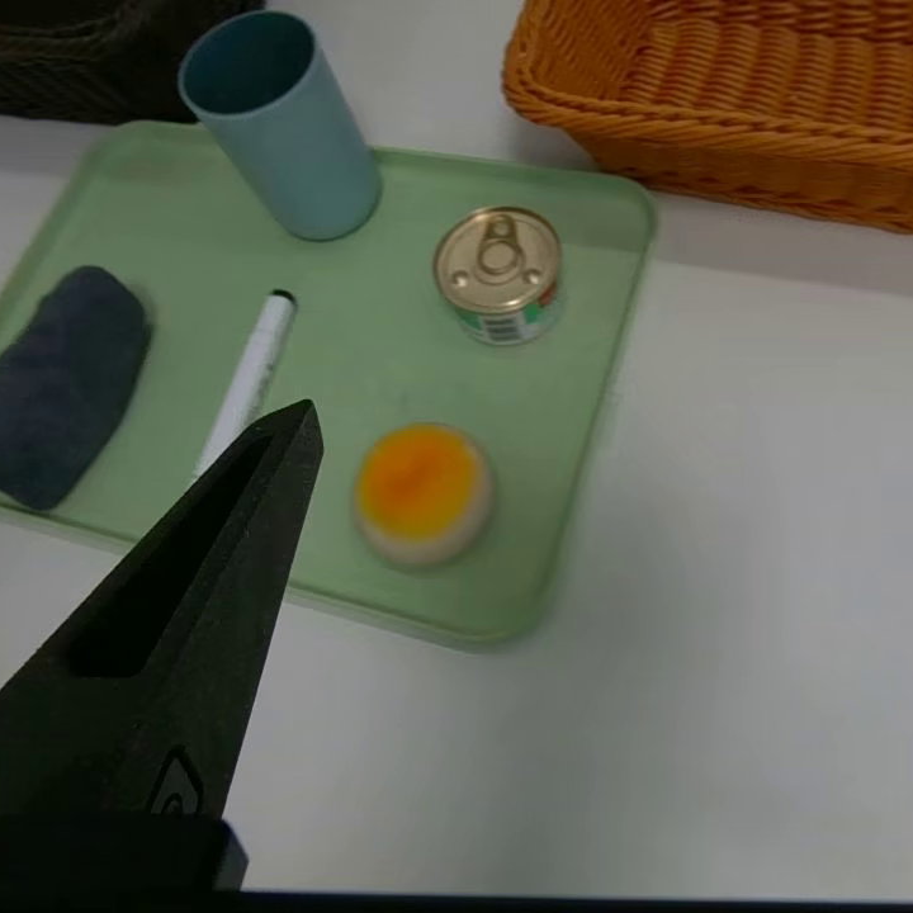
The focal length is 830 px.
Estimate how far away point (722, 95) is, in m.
0.470
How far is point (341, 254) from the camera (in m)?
0.476
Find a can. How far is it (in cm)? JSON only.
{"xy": [497, 261], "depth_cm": 41.3}
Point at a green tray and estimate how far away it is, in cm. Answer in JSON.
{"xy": [159, 217], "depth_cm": 50.8}
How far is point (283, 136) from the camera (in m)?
0.396
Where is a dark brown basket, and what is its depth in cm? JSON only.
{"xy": [29, 58], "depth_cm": 45.2}
